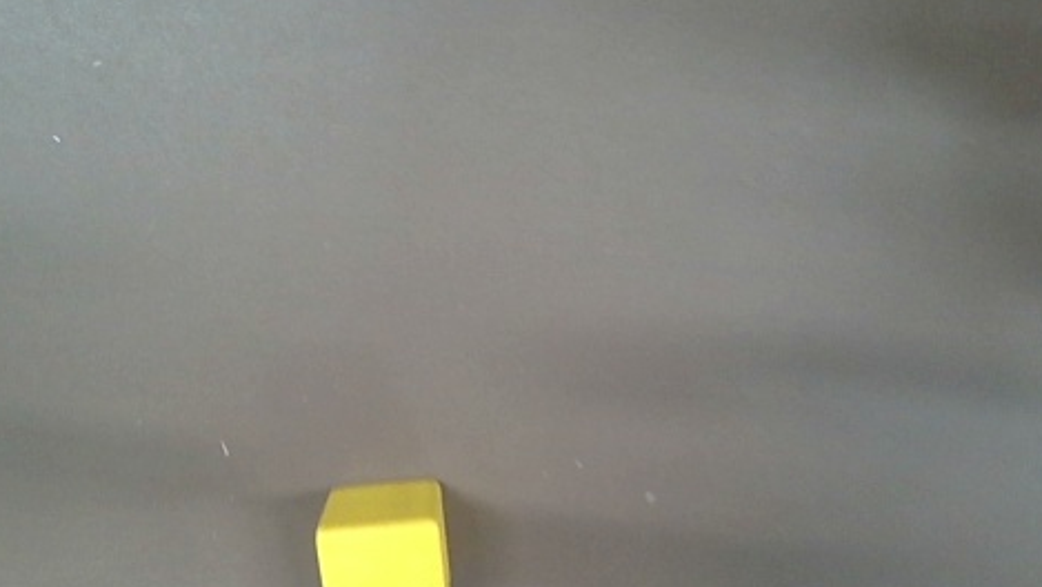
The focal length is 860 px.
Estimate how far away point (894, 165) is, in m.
0.35
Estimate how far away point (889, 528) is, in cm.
39.5
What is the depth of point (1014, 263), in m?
0.36
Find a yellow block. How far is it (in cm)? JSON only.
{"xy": [383, 548], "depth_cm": 34.6}
